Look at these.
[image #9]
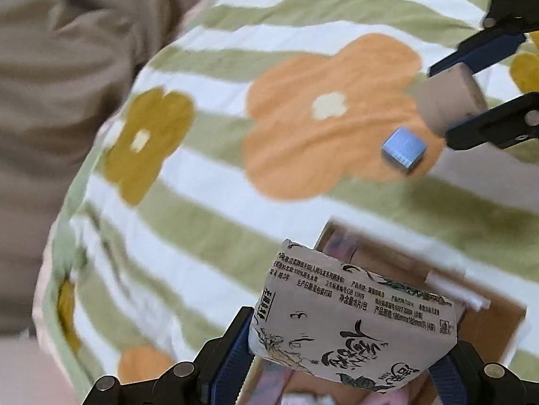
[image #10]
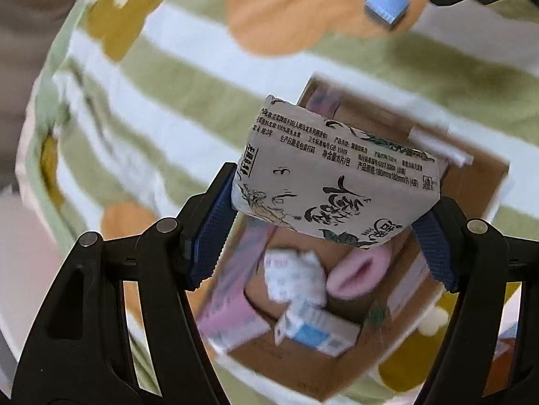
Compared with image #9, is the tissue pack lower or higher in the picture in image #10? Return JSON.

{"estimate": "higher"}

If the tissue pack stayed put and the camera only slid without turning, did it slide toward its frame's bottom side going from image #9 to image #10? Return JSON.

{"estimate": "yes"}

